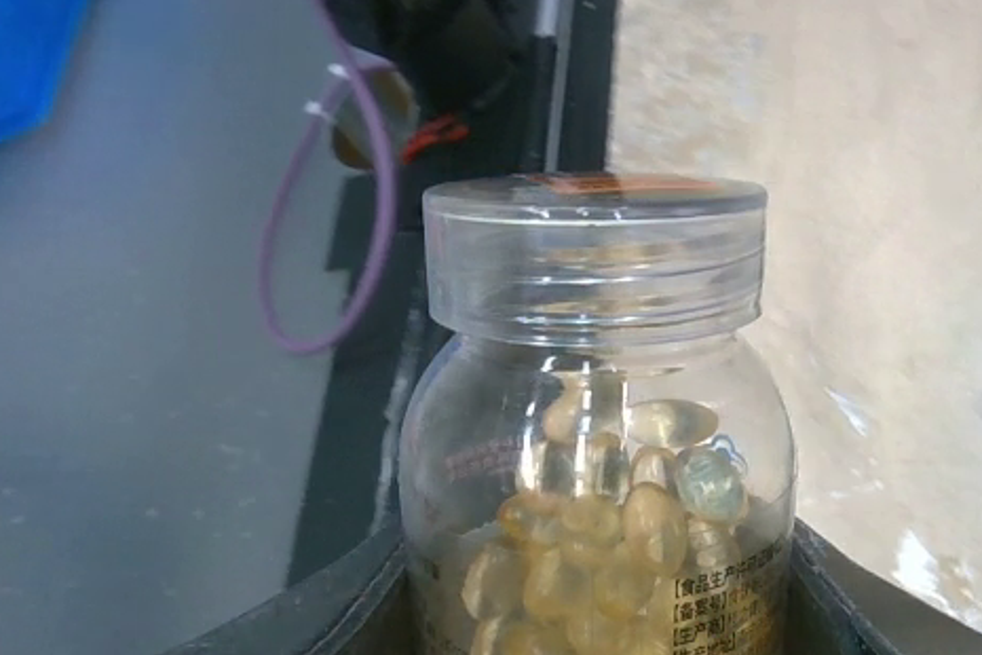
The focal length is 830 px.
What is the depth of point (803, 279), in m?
0.380
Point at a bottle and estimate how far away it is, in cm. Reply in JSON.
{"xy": [600, 448], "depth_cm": 8.8}
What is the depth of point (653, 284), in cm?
8.5
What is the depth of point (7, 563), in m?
0.476
